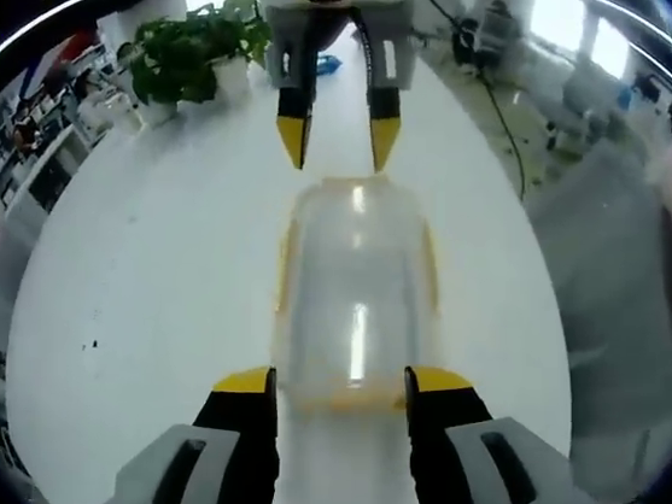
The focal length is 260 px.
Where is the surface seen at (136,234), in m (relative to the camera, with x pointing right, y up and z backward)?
(-0.306, 0.026, -0.306)

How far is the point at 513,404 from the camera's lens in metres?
0.167

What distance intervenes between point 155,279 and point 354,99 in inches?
18.51

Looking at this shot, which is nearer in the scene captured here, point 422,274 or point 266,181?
point 422,274

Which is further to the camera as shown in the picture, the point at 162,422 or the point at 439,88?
the point at 439,88

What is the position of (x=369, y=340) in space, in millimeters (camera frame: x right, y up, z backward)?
(30, -79, -218)

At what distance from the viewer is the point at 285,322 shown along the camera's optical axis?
231 mm

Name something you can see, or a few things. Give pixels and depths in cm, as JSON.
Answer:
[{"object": "white table", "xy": [126, 321], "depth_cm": 23.4}, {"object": "container", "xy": [356, 297], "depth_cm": 24.0}]

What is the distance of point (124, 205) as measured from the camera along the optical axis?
0.349 m

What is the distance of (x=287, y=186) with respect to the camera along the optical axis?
1.065 ft

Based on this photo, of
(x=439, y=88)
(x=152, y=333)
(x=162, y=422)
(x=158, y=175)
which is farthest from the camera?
(x=439, y=88)

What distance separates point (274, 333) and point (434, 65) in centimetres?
358.7

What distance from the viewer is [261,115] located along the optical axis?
1.454 ft

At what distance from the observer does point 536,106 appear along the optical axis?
6.373 feet

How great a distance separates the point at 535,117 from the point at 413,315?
3057mm

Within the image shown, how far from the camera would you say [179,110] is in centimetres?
54.6

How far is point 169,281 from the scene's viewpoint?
0.260 metres

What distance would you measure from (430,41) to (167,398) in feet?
14.833
